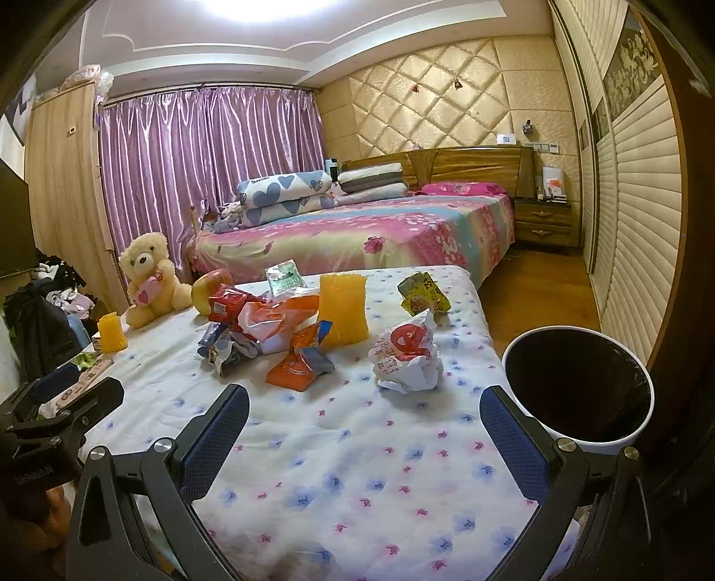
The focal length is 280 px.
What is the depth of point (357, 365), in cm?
27.9
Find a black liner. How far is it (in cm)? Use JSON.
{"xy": [576, 384], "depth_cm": 28.8}
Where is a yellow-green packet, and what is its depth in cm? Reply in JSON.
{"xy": [422, 293], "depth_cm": 32.7}
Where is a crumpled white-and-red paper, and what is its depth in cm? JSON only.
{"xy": [406, 352], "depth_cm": 22.8}
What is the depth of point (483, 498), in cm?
13.0
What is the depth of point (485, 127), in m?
2.243
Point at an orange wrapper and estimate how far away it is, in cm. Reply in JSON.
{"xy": [299, 366], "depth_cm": 26.9}
